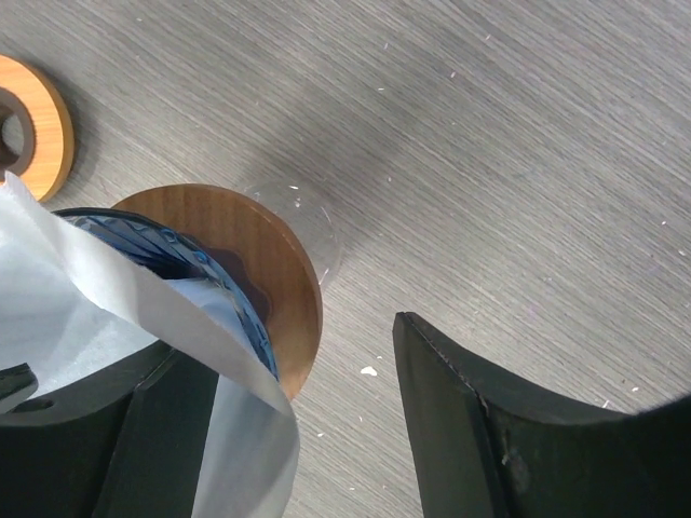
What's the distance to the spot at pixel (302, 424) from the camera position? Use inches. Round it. 13
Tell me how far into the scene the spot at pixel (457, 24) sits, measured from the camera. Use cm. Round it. 27
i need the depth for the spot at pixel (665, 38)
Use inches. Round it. 11
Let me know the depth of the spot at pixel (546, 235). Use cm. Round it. 30
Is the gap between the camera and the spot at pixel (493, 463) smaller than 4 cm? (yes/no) no
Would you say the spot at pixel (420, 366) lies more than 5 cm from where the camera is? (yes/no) yes
